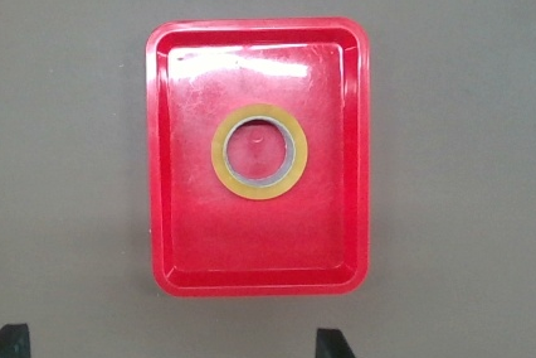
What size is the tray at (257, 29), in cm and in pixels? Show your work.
Real size ~ 32.9 cm
Opposite edges: (256, 20), (262, 295)
Apparent size = sqrt((262 - 256)**2 + (295 - 20)**2) = 275 px
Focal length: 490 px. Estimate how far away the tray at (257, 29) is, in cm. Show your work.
Depth = focal length * real size / apparent size = 490 * 32.9 / 275 = 58.6 cm
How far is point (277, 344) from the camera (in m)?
0.63
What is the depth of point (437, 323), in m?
0.63
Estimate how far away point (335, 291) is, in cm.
59.3
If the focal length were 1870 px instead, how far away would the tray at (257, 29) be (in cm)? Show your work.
Depth = focal length * real size / apparent size = 1870 * 32.9 / 275 = 223.7 cm
